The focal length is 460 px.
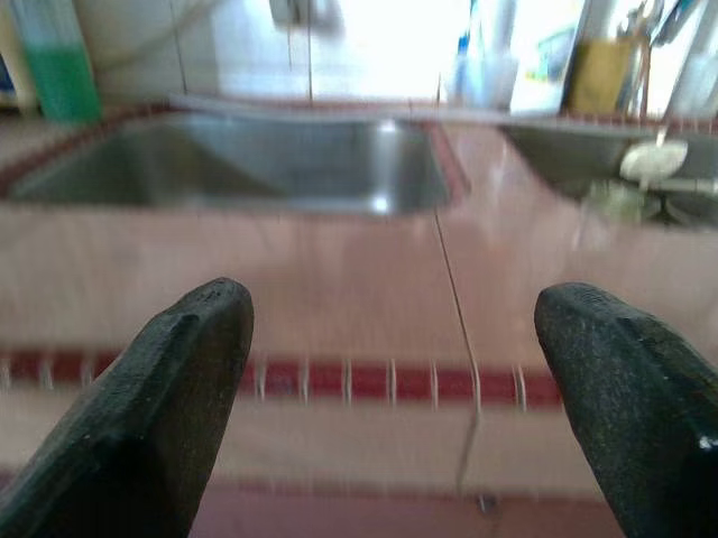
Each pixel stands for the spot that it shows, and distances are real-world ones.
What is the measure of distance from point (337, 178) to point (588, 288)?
23.42 inches

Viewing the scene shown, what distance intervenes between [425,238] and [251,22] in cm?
50.1

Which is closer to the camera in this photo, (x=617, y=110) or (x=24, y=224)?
(x=24, y=224)

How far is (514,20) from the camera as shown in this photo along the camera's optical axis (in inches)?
23.61

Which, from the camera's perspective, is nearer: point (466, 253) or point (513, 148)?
point (466, 253)

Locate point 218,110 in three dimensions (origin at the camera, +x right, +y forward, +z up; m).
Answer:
(-0.192, 0.618, 0.210)

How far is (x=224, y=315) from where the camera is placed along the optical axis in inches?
3.35

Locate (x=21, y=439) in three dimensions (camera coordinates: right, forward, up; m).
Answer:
(-0.167, 0.225, -0.088)

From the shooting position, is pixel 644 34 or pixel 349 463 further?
pixel 644 34

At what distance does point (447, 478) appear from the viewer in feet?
0.744

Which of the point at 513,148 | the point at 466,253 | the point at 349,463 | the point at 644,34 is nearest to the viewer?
the point at 349,463

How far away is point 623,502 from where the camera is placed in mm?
71

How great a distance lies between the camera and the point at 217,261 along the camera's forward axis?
280mm

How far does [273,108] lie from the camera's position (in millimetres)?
625

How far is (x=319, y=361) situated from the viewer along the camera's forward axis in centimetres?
20.9

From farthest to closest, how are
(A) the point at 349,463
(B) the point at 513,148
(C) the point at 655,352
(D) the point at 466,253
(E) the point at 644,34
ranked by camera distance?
1. (E) the point at 644,34
2. (B) the point at 513,148
3. (D) the point at 466,253
4. (A) the point at 349,463
5. (C) the point at 655,352

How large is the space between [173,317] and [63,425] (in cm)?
2.3

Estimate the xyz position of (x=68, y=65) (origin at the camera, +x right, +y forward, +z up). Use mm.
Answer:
(-324, 505, 222)

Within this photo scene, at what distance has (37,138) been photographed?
0.486m

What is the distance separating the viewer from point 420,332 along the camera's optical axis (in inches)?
8.90

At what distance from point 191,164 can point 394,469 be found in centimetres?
55.1

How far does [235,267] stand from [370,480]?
0.468 ft

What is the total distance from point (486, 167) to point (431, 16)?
31.1 centimetres
